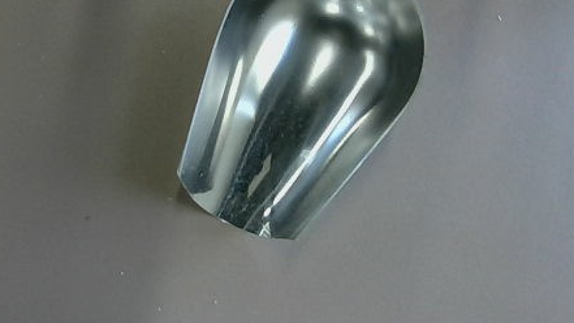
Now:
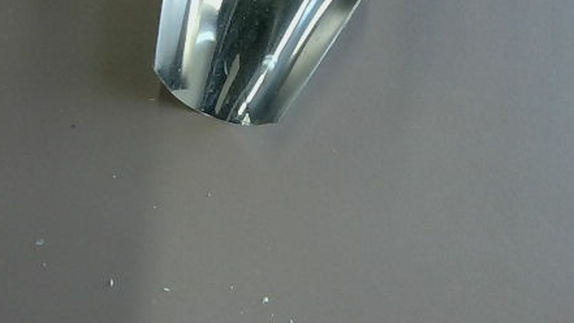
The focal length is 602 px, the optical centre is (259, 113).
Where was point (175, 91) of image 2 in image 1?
[194, 194]
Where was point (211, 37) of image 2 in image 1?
[238, 144]
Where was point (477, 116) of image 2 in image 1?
[489, 248]
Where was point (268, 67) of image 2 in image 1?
[291, 181]
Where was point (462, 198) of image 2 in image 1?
out of view
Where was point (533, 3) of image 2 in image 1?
[551, 142]
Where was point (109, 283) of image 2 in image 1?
out of view
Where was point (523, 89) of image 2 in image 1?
[537, 226]
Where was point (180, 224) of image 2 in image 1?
out of view
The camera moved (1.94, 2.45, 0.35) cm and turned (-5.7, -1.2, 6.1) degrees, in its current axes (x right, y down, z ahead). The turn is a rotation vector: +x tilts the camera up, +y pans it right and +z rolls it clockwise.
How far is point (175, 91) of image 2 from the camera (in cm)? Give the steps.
Match in image 1: (194, 194)
Lens distortion: small
With the camera's turn undone = (194, 194) rotated by (5.7, 1.2, -6.1) degrees = (213, 139)
Parallax in y = 139 - 91 = 48 px
Pixels from centre = 139 - 113 = 26 px
Depth = (focal length × move down - pixels from centre × move ahead) / parallax = (602 × 2.45 - 26 × 0.35) / 48 = (1474.9 - 9.1) / 48 = 1465.8 / 48 = 30.5 cm
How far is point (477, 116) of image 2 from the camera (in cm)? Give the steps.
Match in image 1: (489, 248)
Lens distortion: small
With the camera's turn undone = (489, 248) rotated by (5.7, 1.2, -6.1) degrees = (510, 162)
Parallax in y = 162 - 116 = 46 px
Pixels from centre = 162 - 113 = 49 px
Depth = (focal length × move down - pixels from centre × move ahead) / parallax = (602 × 2.45 - 49 × 0.35) / 46 = (1474.9 - 17.15) / 46 = 1457.75 / 46 = 31.7 cm
